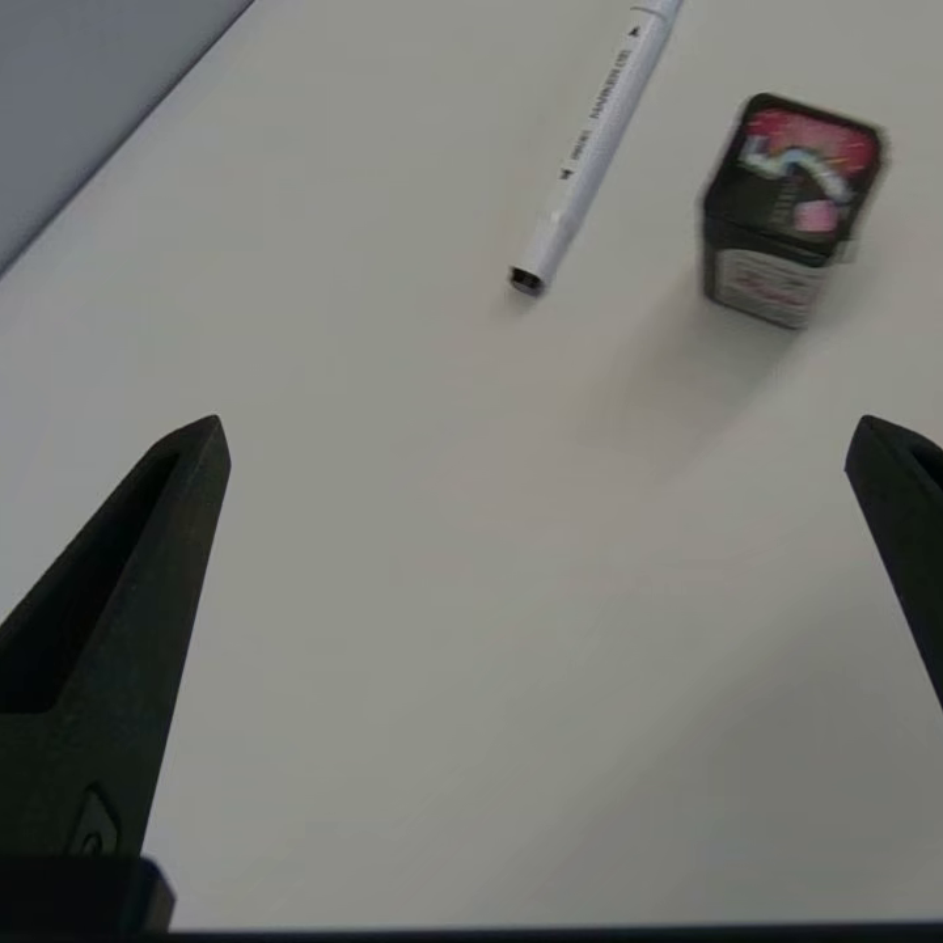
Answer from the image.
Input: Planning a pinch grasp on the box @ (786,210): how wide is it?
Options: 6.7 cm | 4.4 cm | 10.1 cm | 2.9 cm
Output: 4.4 cm
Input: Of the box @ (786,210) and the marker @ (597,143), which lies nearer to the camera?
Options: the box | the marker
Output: the box
